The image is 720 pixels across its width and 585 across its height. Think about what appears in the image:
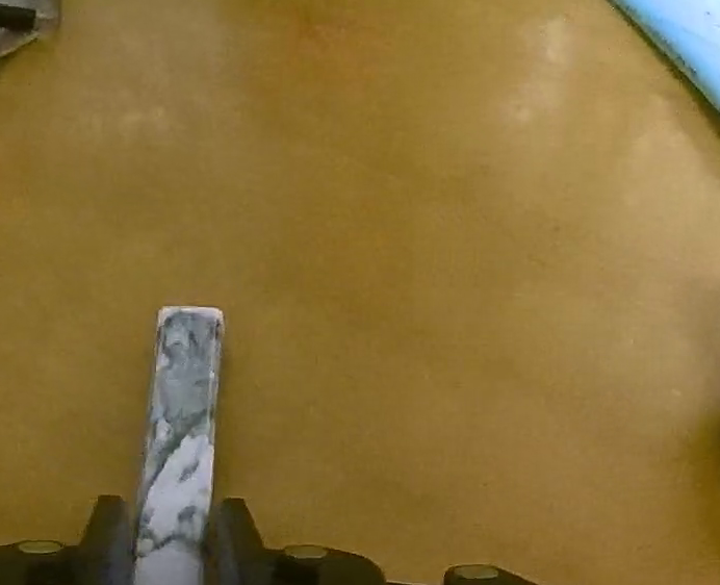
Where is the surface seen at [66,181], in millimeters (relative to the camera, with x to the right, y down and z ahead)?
(-86, -34, 219)

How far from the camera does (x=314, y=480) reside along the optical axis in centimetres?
17.5

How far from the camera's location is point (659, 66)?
0.242 meters

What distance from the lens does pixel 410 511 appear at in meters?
0.172

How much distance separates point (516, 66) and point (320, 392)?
12.5 centimetres

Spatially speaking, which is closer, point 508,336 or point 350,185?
point 508,336

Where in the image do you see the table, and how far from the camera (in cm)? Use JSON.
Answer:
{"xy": [390, 191], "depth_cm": 21.5}

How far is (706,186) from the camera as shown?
0.217m

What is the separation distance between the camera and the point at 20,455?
176 millimetres

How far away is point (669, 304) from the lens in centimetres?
19.8

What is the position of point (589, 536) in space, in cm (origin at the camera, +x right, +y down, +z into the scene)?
(5.5, 5.4, 16.9)

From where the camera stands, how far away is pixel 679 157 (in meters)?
0.223

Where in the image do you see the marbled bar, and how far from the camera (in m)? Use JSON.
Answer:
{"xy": [182, 440], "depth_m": 0.164}

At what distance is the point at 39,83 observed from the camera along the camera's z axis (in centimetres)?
24.1

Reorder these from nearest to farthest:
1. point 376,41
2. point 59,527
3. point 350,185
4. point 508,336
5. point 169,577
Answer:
point 169,577 → point 59,527 → point 508,336 → point 350,185 → point 376,41

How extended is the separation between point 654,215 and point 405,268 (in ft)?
0.248

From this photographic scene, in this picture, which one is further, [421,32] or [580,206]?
[421,32]

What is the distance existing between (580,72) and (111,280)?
0.522 feet

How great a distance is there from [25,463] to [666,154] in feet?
0.658
